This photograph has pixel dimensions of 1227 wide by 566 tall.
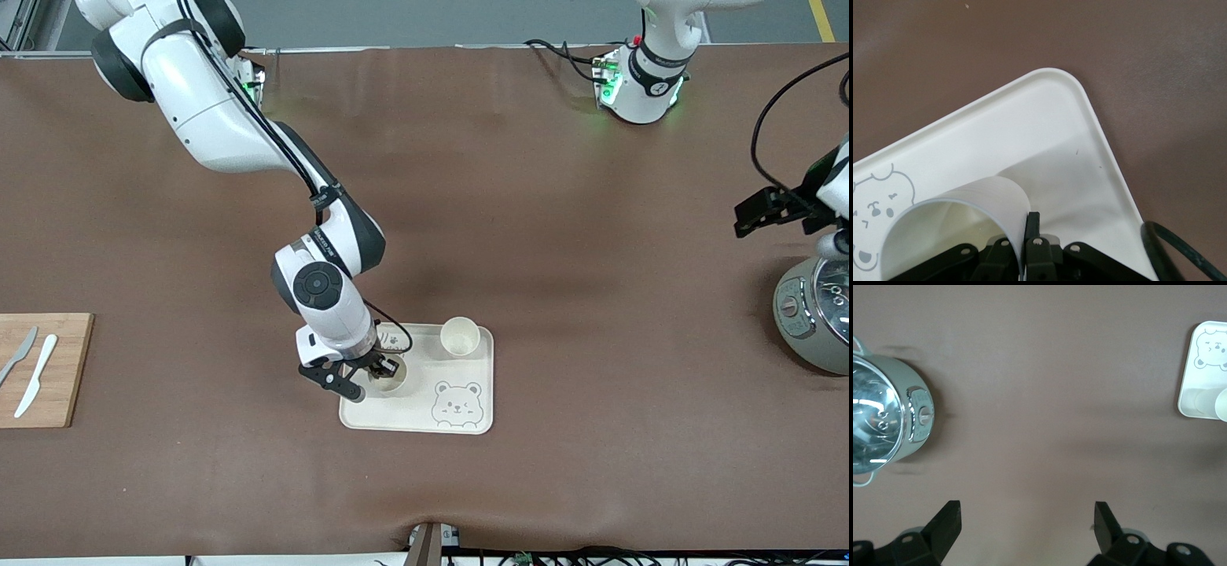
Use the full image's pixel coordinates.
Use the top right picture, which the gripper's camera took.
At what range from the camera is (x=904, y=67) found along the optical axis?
0.729 ft

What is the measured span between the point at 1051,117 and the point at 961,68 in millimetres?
98

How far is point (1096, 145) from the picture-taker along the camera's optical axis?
0.621 feet

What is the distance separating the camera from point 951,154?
8.38 inches

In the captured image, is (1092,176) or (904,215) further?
(1092,176)

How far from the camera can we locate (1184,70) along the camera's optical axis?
17.9 centimetres

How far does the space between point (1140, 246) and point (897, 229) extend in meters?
0.176

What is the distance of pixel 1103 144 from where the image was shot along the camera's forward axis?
0.188 meters

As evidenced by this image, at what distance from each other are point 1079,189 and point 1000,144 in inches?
3.17

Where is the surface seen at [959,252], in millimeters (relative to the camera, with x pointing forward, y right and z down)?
(107, -39, 53)

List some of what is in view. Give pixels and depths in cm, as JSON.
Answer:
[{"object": "cup wall", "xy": [999, 199], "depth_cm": 13.4}, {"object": "tray", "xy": [1046, 129], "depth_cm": 19.6}]

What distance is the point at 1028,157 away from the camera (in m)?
0.200

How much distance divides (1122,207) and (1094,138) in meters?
0.062

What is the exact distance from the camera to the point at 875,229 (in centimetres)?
23.0

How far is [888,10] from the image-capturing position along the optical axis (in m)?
0.224

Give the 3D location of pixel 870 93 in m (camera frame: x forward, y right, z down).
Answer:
(0.230, -0.175, -0.049)

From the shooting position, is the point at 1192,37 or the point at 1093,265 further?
the point at 1192,37

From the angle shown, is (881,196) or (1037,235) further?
(881,196)
